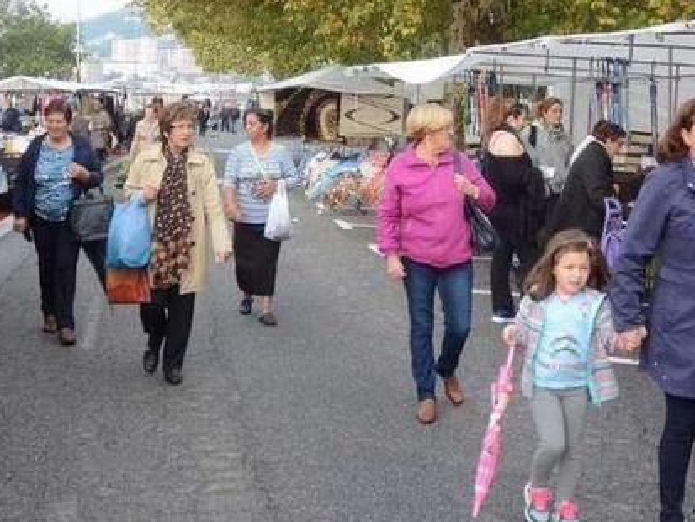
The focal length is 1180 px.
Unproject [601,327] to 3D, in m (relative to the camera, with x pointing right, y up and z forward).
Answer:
(1.05, -0.27, 4.86)

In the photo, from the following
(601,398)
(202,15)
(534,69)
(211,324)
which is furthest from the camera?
(202,15)

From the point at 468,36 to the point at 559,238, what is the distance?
62.6 ft

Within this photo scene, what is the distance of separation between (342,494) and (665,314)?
5.59ft

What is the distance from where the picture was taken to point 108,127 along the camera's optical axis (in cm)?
3138

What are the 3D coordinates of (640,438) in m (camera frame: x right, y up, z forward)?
(1.57, -0.95, 6.33)

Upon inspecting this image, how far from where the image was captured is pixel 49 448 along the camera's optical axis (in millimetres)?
5997

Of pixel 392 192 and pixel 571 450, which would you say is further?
pixel 392 192

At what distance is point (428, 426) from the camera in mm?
6473

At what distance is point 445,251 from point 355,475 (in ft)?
4.88

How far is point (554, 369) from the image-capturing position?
4844mm

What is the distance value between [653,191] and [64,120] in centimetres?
518

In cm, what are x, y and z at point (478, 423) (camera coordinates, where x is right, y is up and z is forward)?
(73, -90, 656)

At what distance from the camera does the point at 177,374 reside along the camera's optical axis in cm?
747

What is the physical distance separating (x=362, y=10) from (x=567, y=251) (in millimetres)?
15437

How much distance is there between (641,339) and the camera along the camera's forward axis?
4.50 metres

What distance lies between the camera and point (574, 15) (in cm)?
2022

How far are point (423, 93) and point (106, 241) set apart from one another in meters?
16.5

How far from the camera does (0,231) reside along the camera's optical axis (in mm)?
16477

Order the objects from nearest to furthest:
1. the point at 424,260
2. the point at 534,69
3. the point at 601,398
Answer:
the point at 601,398, the point at 424,260, the point at 534,69

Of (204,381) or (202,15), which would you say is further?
(202,15)

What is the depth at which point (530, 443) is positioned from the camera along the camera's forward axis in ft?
20.4
